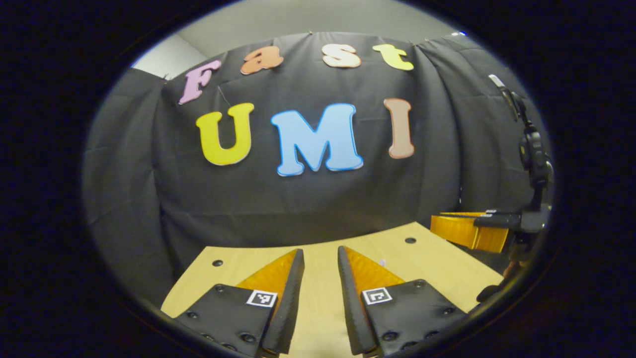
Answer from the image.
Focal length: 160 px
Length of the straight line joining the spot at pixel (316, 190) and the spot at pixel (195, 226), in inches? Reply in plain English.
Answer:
Measured point to point, the spot at pixel (316, 190) and the spot at pixel (195, 226) are 21.6 inches apart.
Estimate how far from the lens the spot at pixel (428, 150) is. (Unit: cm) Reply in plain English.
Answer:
The spot at pixel (428, 150) lies at roughly 57.8 centimetres from the camera.
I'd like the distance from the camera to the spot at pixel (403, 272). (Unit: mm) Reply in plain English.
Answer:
The camera is separated from the spot at pixel (403, 272) by 334 millimetres.
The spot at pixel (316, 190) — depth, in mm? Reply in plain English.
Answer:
The distance between the lens and the spot at pixel (316, 190) is 544 millimetres.
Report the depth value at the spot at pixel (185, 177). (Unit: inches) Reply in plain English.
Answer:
From the viewpoint of this photo, the spot at pixel (185, 177) is 18.0 inches away.
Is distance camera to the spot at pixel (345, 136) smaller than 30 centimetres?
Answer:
no
